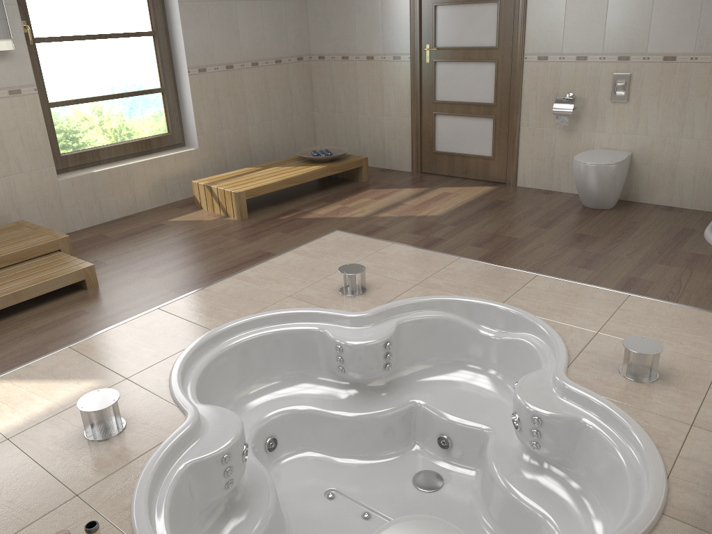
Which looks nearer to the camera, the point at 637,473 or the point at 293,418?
the point at 637,473

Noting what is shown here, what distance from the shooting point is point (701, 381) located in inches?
96.3

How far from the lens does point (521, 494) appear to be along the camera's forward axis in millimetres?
2462

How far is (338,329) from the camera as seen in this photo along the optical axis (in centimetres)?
309

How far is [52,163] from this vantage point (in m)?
4.41

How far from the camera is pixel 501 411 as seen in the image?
117 inches

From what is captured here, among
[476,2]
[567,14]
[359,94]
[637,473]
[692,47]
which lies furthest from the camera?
[359,94]

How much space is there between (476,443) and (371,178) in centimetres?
331

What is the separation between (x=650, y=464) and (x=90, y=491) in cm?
183

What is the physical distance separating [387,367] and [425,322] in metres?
0.33

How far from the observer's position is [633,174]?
183 inches

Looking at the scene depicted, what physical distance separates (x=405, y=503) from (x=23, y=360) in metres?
1.87

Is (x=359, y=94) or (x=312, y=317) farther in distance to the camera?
(x=359, y=94)

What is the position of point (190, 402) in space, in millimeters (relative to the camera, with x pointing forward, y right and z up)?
(2433, -654, -536)

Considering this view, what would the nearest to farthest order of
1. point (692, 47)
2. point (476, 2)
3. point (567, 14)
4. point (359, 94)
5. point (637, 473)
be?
point (637, 473) < point (692, 47) < point (567, 14) < point (476, 2) < point (359, 94)

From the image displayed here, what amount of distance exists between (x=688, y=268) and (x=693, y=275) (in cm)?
11

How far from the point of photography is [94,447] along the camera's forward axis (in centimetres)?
223

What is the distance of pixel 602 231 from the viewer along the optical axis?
4.12 meters

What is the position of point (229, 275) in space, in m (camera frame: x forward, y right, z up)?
(3.68, -0.75, -0.05)

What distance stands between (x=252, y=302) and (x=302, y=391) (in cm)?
55

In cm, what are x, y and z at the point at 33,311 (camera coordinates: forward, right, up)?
(335, -175, -24)

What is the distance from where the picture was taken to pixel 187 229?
4.55 metres

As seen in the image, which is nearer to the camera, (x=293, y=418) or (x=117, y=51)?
(x=293, y=418)
